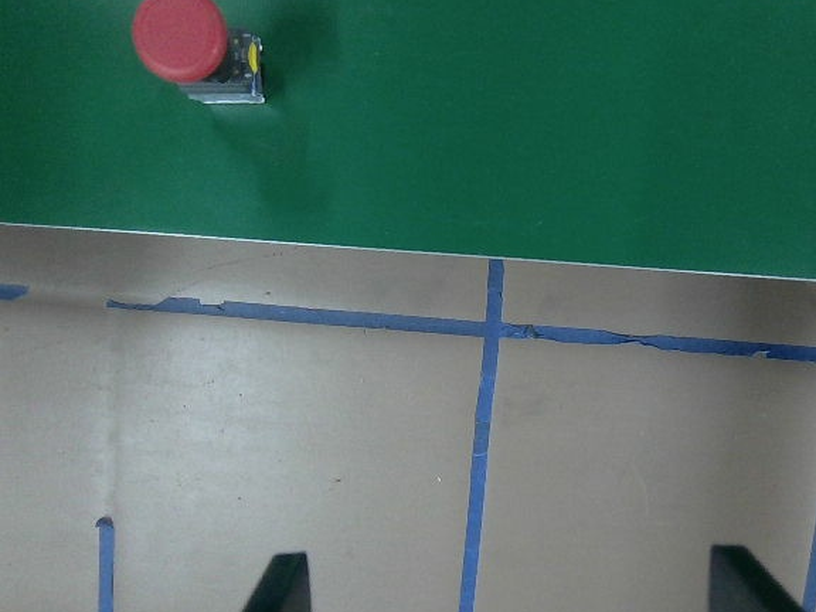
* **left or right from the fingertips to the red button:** left
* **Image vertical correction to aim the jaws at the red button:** up
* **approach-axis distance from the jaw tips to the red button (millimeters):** 148
